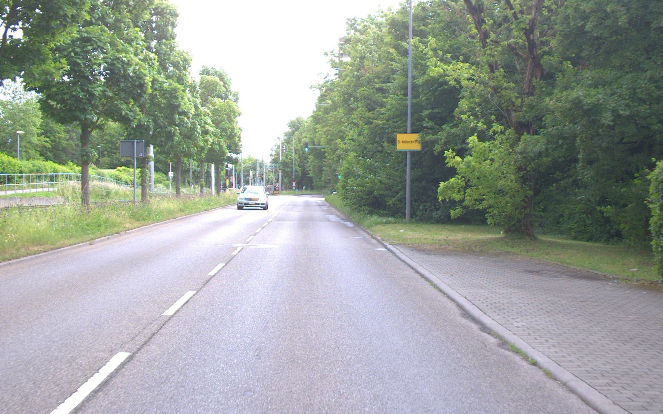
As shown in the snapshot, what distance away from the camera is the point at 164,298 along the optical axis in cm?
1556

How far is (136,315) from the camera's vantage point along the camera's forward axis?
45.0 feet

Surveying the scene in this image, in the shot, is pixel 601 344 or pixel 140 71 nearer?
pixel 601 344

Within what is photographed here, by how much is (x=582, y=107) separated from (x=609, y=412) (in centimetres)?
1498

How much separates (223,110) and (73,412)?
225 feet

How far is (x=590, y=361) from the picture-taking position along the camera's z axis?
34.3 feet

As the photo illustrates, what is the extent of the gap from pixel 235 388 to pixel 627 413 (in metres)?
2.98

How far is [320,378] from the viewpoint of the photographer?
31.2 ft

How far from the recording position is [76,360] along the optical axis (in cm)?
1011

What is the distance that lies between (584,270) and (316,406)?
542 inches

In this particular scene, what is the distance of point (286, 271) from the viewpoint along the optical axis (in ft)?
69.2

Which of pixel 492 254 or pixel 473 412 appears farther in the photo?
pixel 492 254

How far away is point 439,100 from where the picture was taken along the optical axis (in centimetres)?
4755

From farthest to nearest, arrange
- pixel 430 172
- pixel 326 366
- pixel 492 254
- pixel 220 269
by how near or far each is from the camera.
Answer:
pixel 430 172 > pixel 492 254 > pixel 220 269 > pixel 326 366

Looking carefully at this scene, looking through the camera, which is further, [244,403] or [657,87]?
[657,87]

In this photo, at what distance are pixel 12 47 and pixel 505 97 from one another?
51.1 ft

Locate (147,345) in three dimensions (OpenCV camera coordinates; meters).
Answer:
(-1.72, 1.34, 11.19)

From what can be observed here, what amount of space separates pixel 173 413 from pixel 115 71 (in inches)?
1126

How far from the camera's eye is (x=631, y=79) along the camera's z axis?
23426 mm

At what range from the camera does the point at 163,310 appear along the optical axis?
14.3m

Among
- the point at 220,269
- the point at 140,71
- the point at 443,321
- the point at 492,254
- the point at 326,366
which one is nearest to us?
the point at 326,366

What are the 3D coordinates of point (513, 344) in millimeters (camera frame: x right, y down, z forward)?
(1841, 1404, 11840)

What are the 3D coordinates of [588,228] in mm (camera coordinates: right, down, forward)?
(7004, 698, 31918)
